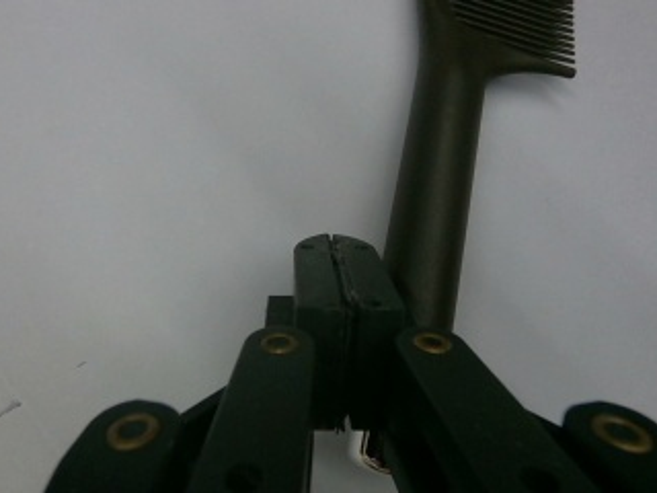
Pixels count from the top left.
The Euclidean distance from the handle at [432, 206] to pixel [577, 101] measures 65 millimeters.
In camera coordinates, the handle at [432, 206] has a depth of 113 millimeters.
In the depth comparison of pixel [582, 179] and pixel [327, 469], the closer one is pixel [327, 469].
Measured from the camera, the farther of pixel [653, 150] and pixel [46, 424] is pixel [653, 150].
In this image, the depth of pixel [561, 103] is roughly 138 millimeters.
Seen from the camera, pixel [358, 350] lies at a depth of 75 millimeters.
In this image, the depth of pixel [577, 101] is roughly 139 millimeters.
